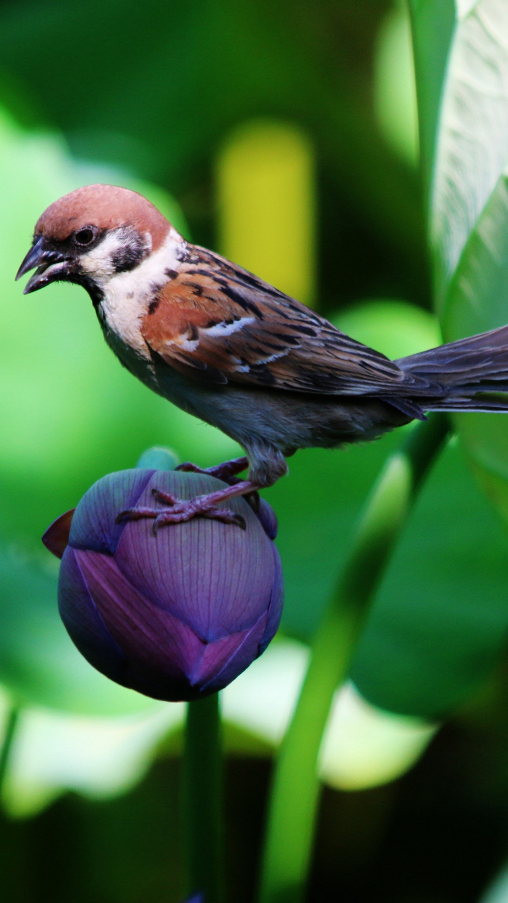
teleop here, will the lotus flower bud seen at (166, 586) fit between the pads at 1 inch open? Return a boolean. false
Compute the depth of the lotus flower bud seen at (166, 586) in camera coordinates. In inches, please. 12.1
